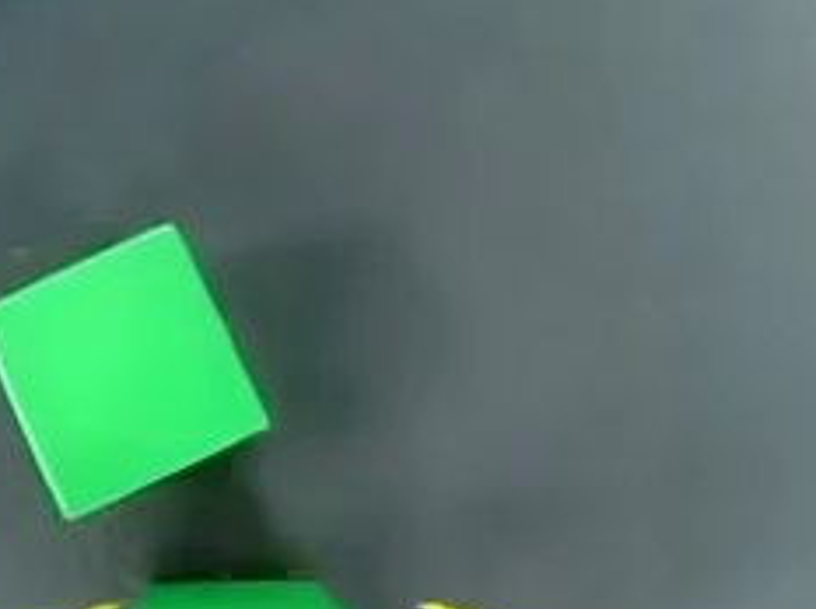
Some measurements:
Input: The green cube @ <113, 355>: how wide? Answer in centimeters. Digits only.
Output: 2.8
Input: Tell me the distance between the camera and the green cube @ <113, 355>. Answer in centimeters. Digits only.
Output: 8.8
